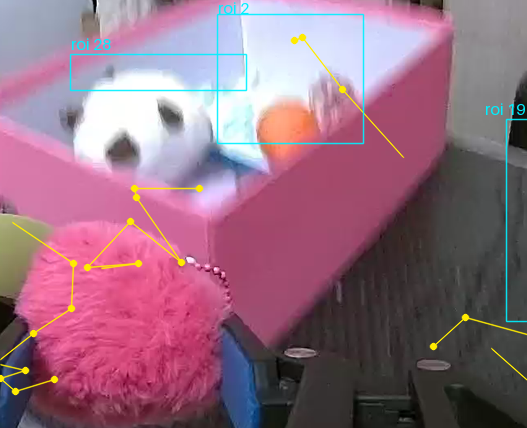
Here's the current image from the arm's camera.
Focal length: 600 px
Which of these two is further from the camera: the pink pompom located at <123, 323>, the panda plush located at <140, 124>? The panda plush.
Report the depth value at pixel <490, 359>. 30.5 centimeters.
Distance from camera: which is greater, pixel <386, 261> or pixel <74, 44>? Pixel <74, 44>.
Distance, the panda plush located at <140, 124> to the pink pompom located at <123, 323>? 21.7 centimeters.
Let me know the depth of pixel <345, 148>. 31.0 centimeters.
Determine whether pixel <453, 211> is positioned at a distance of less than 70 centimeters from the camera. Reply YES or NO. YES.
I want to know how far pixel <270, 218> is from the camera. 26.8 centimeters.
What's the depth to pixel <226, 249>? 24.8 centimeters.
